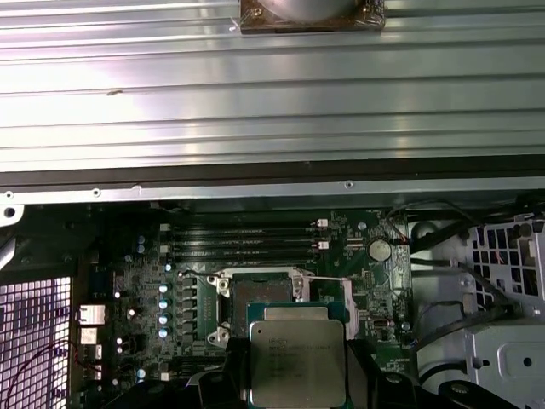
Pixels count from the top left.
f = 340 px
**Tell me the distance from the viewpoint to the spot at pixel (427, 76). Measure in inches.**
14.4

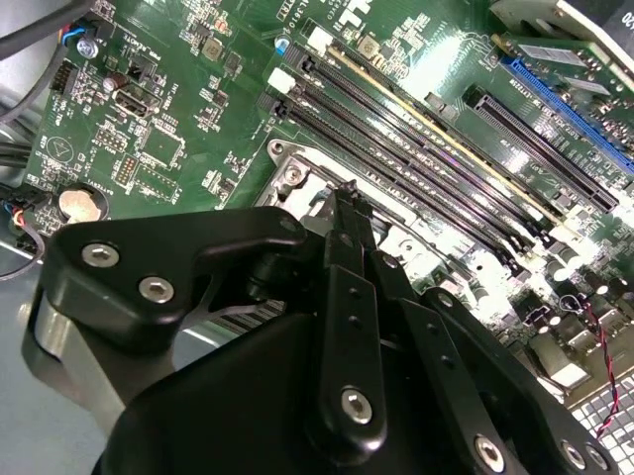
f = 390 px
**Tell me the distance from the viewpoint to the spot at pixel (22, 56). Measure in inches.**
6.9

